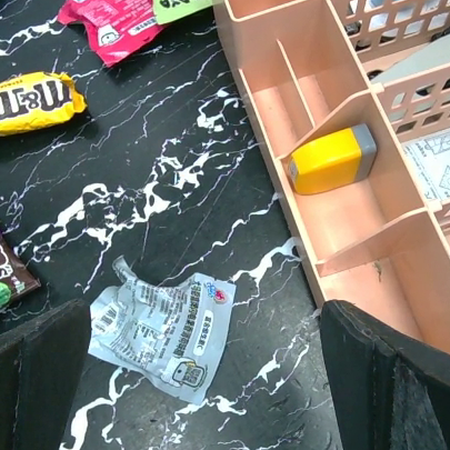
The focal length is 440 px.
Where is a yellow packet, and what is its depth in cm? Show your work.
Pixel: (32, 101)
Edge pixels: (5, 81), (24, 131)
Size in pixels = √((24 − 5)² + (131 − 81)²) = 53 px
Physical size ≈ 4.5 cm
Depth = focal length × physical size / size in pixels = 440 × 4.5 / 53 = 37.4 cm
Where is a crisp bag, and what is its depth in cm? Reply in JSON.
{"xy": [160, 332], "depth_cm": 28.9}
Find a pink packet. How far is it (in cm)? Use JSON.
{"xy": [119, 20], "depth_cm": 39.2}
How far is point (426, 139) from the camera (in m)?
0.33
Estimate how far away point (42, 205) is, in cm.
35.9
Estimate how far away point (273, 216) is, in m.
0.34
